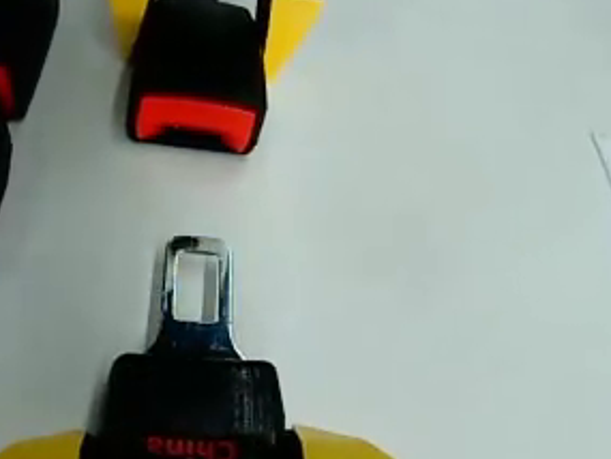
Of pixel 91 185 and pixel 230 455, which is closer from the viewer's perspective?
pixel 230 455

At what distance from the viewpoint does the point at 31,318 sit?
123mm

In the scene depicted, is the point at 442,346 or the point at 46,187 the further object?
the point at 442,346

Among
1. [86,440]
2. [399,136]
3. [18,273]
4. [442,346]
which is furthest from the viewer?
[399,136]

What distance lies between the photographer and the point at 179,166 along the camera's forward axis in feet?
0.554

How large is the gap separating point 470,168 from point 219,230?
145 mm

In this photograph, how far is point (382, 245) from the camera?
0.615 ft

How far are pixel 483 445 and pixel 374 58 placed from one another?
20.2cm

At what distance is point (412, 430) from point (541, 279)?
11.6 centimetres

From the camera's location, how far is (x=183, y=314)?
5.41 inches

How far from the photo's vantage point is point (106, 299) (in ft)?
0.446

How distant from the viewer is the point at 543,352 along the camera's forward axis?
0.655ft

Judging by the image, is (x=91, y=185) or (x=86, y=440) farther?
(x=91, y=185)

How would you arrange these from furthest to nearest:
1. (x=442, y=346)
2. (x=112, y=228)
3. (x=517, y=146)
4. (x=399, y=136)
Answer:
(x=517, y=146) → (x=399, y=136) → (x=442, y=346) → (x=112, y=228)

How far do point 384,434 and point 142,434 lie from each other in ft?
0.291

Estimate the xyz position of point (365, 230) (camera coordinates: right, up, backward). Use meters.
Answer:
(0.025, 0.000, -0.188)

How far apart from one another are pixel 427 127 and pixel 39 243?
19.5 centimetres

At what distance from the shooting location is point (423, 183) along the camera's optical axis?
0.214m

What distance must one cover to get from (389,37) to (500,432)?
8.78 inches

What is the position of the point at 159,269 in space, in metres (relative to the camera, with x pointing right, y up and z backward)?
(-0.049, -0.013, -0.148)

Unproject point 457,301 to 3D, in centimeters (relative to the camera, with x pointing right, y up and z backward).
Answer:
(6.8, -3.0, -19.0)

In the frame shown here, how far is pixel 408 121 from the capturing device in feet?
0.760

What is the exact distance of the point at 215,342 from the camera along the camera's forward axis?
0.447 feet
